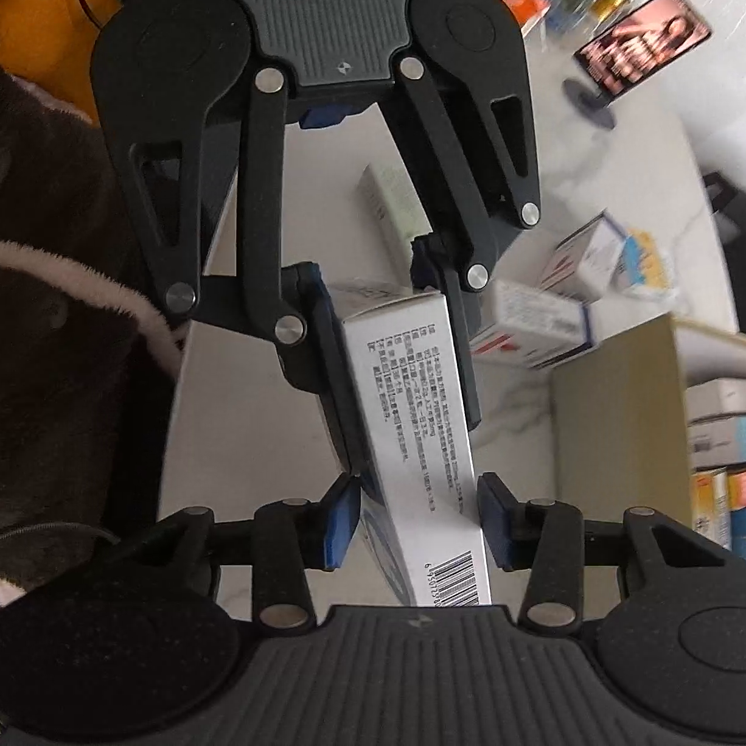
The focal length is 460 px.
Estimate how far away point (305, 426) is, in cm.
25.7
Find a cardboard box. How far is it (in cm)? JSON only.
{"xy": [419, 516], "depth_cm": 12.8}
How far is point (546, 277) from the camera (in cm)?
34.5
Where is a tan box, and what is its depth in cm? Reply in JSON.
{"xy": [619, 398], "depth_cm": 27.4}
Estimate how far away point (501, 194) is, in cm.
14.7
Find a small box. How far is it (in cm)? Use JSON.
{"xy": [537, 330], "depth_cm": 26.3}
